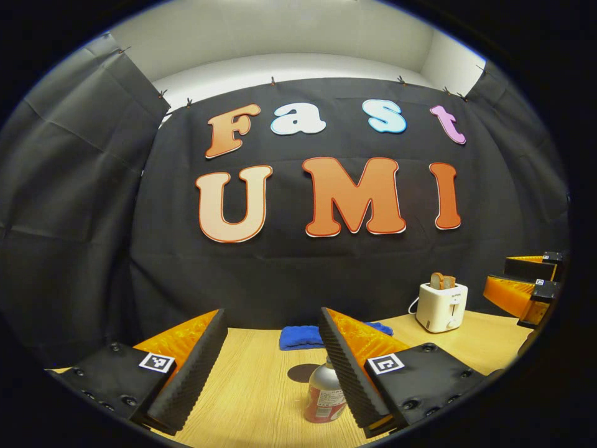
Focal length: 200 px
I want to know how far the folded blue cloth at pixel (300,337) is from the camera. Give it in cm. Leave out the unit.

53.1

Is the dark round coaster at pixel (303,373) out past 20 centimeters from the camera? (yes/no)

Yes

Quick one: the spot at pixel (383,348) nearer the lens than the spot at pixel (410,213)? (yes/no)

Yes

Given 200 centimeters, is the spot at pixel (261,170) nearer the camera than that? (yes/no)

Yes

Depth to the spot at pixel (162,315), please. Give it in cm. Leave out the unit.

62.2

